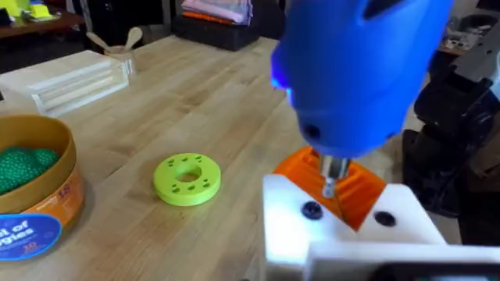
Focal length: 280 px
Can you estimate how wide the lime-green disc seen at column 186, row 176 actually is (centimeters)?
About 9.0cm across.

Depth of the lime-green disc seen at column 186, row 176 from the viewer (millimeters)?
I'd estimate 409mm.

